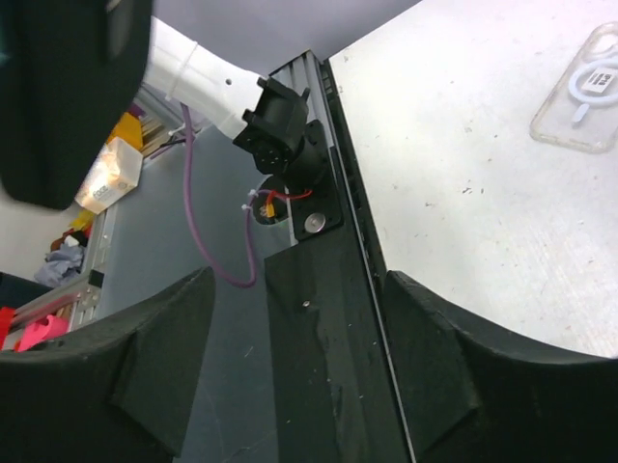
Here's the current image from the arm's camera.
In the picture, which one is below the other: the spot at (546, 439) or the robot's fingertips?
the spot at (546, 439)
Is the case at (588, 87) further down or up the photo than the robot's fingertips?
up
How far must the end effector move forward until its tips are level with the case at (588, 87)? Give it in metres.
0.281 metres
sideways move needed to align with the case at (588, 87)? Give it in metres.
0.293 metres to the right
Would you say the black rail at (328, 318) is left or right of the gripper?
right
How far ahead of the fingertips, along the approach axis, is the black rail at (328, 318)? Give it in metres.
0.118 metres
